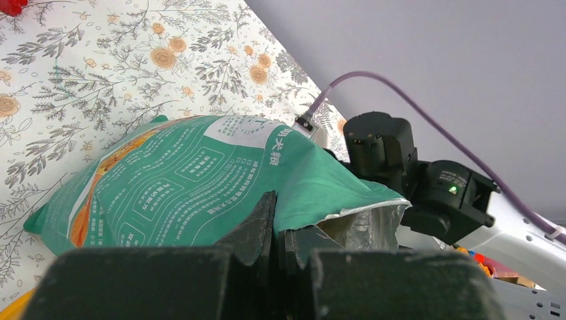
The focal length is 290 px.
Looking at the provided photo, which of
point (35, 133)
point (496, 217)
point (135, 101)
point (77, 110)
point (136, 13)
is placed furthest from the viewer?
point (136, 13)

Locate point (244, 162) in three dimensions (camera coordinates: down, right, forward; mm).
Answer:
(0, -23, 167)

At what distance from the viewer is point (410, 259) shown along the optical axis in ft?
0.108

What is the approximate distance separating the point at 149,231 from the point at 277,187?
83 millimetres

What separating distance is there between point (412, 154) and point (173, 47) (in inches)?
16.84

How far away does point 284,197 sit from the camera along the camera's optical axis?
0.401ft

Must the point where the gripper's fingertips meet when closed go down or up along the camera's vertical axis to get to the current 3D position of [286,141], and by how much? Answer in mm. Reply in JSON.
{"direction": "up", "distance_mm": 31}

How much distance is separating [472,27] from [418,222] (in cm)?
36.3

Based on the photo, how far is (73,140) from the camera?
38.6 centimetres

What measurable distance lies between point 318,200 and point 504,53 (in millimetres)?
525

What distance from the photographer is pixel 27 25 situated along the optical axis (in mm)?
391

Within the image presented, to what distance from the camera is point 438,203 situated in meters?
0.289

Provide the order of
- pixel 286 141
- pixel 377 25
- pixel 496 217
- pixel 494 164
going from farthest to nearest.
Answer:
pixel 494 164
pixel 377 25
pixel 496 217
pixel 286 141

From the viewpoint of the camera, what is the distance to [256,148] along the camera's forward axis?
0.554ft

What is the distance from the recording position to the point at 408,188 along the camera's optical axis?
1.041ft

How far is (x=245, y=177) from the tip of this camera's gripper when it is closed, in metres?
0.026

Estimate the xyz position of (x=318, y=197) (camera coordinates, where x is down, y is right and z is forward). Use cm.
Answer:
(1.4, 1.4, 11.7)

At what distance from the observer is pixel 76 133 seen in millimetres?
389

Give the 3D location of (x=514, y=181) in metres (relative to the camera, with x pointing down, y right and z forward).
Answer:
(0.040, 0.491, 0.606)

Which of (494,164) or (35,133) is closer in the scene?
(35,133)

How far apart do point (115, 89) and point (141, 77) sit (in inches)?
1.74

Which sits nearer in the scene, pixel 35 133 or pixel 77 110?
pixel 35 133

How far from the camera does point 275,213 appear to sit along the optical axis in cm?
11.0

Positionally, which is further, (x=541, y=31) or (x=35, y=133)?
(x=541, y=31)

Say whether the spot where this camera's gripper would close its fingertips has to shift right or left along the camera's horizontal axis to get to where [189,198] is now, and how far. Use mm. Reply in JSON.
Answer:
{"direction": "left", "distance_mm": 53}

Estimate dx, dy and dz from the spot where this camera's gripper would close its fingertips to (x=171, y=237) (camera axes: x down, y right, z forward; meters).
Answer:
(0.022, -0.060, 0.007)

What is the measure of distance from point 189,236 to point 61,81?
38.8cm
